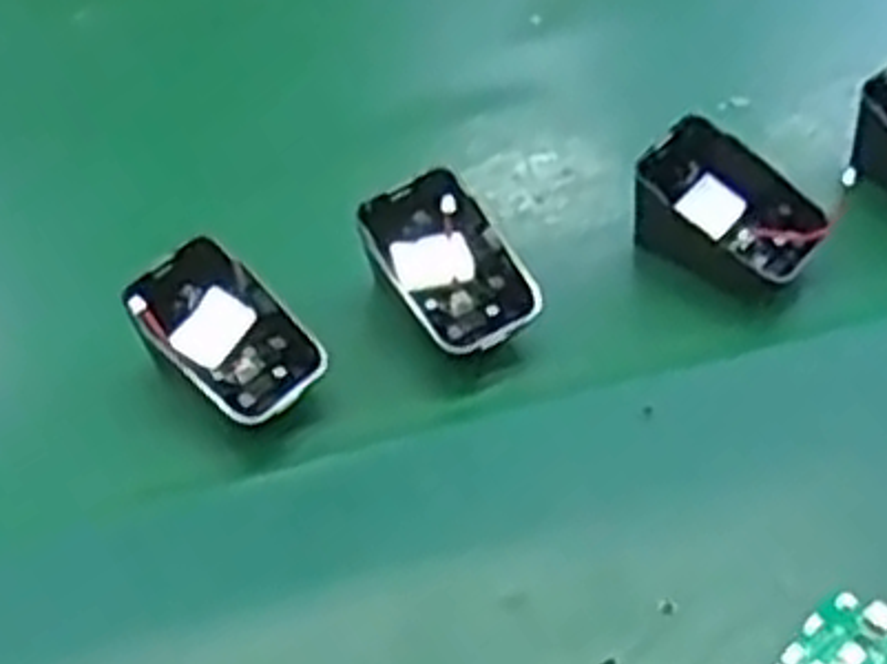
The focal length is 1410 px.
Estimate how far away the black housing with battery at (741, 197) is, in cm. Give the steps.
Edges: (639, 158), (800, 275)
Real span ≈ 7.4 cm
Span in the image = √((800 - 639)² + (275 - 158)²) = 199 px
Distance = focal length · real span / span in the image = 1410 · 7.4 / 199 = 52.4 cm
